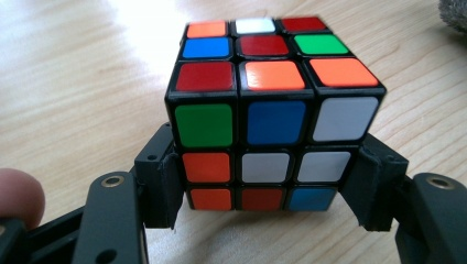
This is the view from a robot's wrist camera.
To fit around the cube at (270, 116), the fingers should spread 5.5 centimeters.
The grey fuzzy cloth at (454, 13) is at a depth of 16.0 centimeters.
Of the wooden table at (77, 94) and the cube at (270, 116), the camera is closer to the cube.
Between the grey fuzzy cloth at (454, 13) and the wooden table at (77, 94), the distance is 25.6 centimeters.
